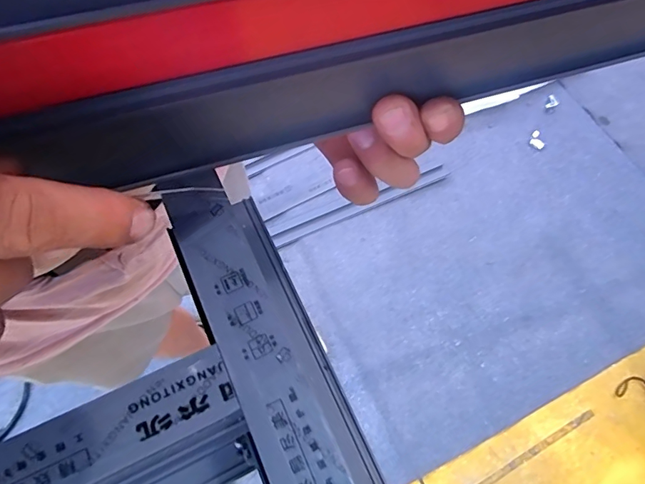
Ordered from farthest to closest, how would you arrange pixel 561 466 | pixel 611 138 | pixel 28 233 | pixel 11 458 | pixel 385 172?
pixel 611 138 → pixel 561 466 → pixel 385 172 → pixel 11 458 → pixel 28 233

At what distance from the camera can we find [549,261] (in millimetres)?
1339

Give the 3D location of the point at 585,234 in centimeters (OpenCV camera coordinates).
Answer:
(82.0, -2.3, 136.4)

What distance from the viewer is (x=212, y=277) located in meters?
0.189

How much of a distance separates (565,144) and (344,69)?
64.54 inches

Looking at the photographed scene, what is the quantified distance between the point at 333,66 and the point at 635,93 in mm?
1950

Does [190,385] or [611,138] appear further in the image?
[611,138]

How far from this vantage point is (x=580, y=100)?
1.644 m

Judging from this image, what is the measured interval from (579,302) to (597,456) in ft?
1.355

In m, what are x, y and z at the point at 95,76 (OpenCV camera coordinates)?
(-0.074, -0.054, 0.157)

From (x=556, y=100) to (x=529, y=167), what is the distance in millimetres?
368

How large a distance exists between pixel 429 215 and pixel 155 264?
3.681ft

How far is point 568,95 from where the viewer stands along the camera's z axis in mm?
1669

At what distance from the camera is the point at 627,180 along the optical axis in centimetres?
148.5

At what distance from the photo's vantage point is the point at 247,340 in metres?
0.178

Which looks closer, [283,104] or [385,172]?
[283,104]

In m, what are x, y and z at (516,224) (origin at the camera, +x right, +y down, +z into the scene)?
(0.618, -0.056, 1.407)

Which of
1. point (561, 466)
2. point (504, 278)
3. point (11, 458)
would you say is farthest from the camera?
point (504, 278)

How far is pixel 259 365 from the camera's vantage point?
0.570 feet

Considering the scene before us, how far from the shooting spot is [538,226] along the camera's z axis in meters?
1.394

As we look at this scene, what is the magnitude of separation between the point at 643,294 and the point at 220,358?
58.13 inches

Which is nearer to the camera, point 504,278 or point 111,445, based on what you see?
point 111,445

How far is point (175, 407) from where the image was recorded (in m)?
0.168
